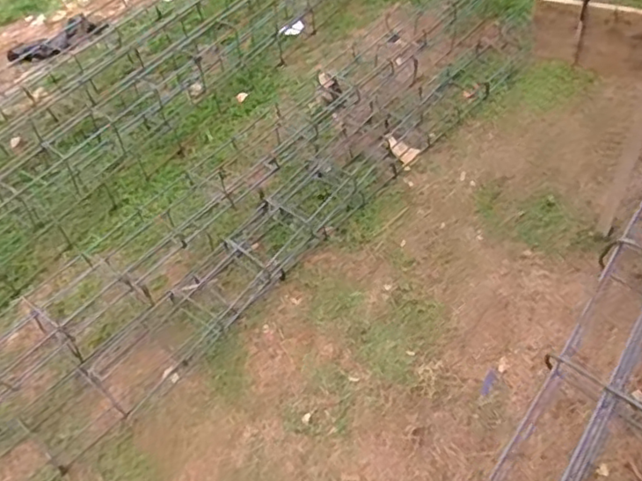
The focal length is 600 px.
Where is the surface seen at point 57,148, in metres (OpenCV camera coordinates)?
(-0.945, -0.336, 2.235)

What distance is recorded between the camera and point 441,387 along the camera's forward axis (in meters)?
1.585

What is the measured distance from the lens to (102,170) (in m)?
2.187

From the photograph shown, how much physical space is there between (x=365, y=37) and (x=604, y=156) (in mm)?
1067

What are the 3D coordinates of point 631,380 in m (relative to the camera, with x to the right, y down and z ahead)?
(0.783, 0.352, 1.472)

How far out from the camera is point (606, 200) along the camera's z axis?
1855mm

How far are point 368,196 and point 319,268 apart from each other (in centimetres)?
31.0

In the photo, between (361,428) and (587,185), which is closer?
(361,428)

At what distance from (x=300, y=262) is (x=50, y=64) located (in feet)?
4.472

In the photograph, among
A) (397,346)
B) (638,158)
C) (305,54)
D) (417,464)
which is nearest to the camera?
(417,464)

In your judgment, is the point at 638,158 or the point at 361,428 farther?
the point at 638,158

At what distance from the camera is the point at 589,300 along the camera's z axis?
5.483ft

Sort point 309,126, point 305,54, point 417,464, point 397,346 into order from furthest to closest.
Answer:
1. point 305,54
2. point 309,126
3. point 397,346
4. point 417,464

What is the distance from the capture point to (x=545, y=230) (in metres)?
1.850

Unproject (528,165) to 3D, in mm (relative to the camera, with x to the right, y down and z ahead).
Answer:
(726, -261, 2046)

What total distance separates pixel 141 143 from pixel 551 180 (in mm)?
1469

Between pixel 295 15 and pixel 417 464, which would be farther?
pixel 295 15

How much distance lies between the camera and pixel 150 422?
1.612 m

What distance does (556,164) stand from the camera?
6.627 ft

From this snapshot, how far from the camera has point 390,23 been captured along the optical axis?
250.6 centimetres

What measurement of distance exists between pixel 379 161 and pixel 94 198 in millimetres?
998

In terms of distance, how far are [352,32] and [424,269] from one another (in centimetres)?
127.6

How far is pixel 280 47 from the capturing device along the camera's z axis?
8.561ft
